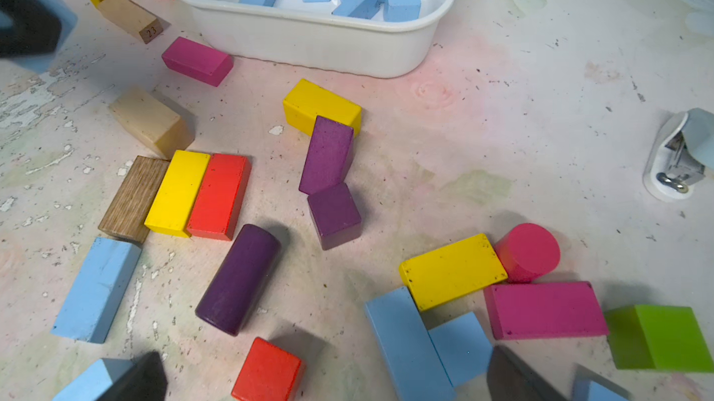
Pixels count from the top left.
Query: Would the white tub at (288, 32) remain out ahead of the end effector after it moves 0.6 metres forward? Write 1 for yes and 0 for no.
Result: 0
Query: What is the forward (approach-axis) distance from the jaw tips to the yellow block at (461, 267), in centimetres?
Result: approx. 10.3 centimetres
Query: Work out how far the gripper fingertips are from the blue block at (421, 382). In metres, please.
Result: approx. 0.121 metres
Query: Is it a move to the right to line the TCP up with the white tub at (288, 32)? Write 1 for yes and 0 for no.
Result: 0
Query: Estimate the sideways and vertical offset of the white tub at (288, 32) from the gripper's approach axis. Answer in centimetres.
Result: left: 2.8 centimetres, up: 5.8 centimetres
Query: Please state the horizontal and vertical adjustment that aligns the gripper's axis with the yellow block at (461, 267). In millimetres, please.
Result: right: 89 millimetres, down: 59 millimetres
